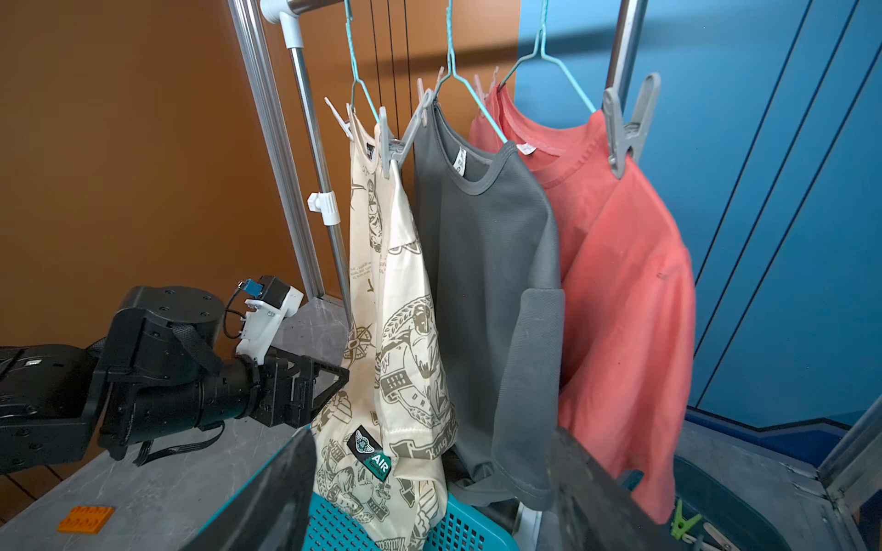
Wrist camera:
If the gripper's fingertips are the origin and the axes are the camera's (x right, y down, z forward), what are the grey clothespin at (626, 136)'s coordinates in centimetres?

(12.3, -12.9, 10.0)

